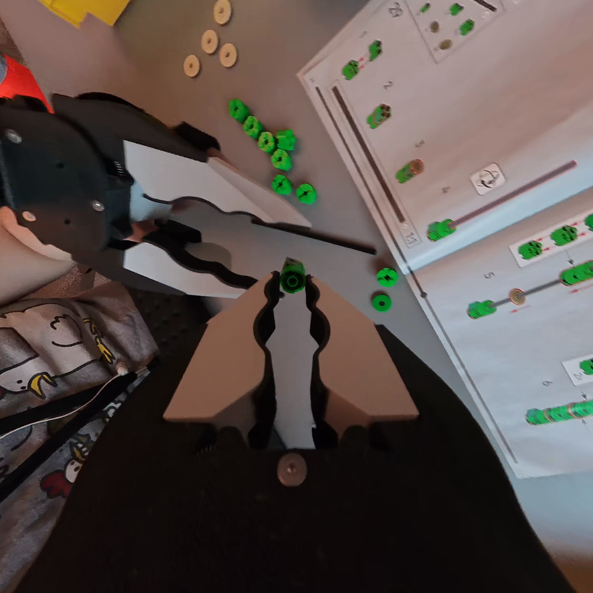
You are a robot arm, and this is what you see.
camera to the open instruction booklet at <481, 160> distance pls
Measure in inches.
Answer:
It's about 6.7in away.
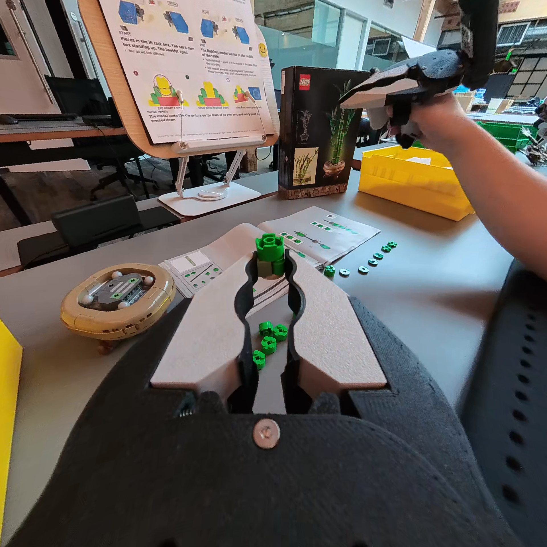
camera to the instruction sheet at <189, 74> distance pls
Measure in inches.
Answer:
It's about 16.2in away.
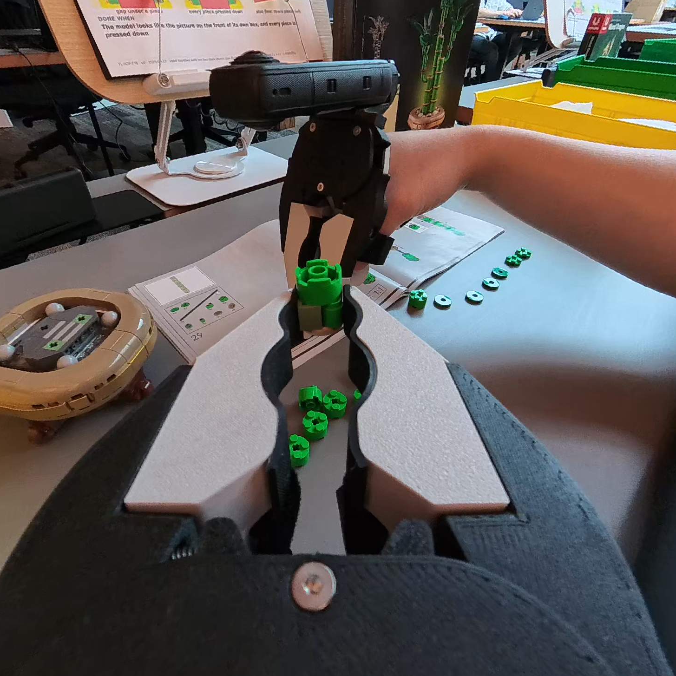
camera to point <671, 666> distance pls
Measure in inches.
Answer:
It's about 6.0in away.
